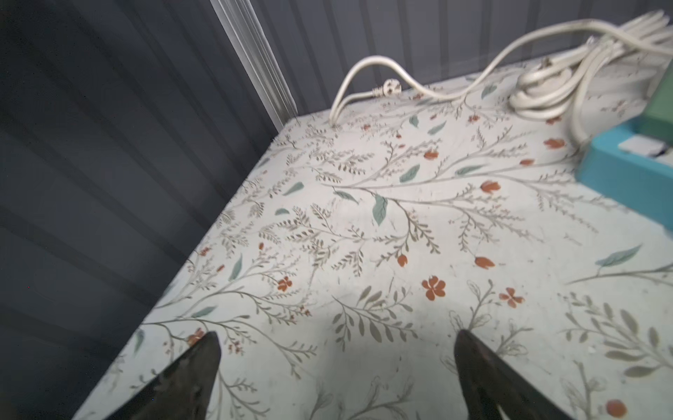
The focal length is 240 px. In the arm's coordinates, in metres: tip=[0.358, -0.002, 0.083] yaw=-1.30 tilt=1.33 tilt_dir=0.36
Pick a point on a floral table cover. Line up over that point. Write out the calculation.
Floral table cover: pixel (407, 225)
Going straight down, the gripper lands at: (376, 395)
Gap right in the image ≈ 0.045 m
Gap up in the image ≈ 0.113 m
Image right, in the arm's axes = (cos(yaw), sin(yaw)) = (cos(-1.30), sin(-1.30)) = (0.267, -0.964)
Image up, in the arm's axes = (-sin(yaw), cos(yaw)) = (0.964, 0.267)
Move = gap right × image right + gap up × image up = 0.045 × (0.267, -0.964) + 0.113 × (0.964, 0.267) = (0.121, -0.013) m
New position = tip + move = (0.358, -0.002) + (0.121, -0.013) = (0.479, -0.015) m
Distance to move = √(0.121² + (-0.013)²) = 0.122 m
Lined up before moving (within 0.02 m)? 0.122 ≥ 0.02, so no
